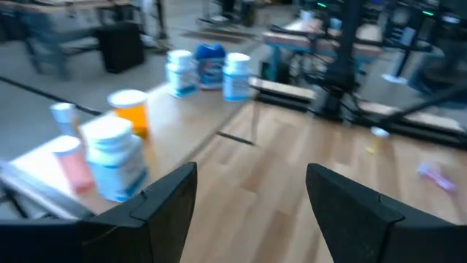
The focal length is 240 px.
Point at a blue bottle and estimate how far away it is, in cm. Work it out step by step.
Pixel: (209, 55)
Edges: (210, 44), (210, 89)
Apparent span = 89 - 44 = 45 px
Actual span ≈ 8.8 cm
Depth = focal length * actual span / apparent span = 240 * 8.8 / 45 = 46.9 cm
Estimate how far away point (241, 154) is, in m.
0.570
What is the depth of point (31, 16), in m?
2.846
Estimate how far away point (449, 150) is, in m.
0.606
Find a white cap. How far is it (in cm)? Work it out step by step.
Pixel: (63, 109)
Edges: (63, 103), (63, 122)
Apparent span = 122 - 103 = 19 px
Actual span ≈ 2.3 cm
Depth = focal length * actual span / apparent span = 240 * 2.3 / 19 = 29.1 cm
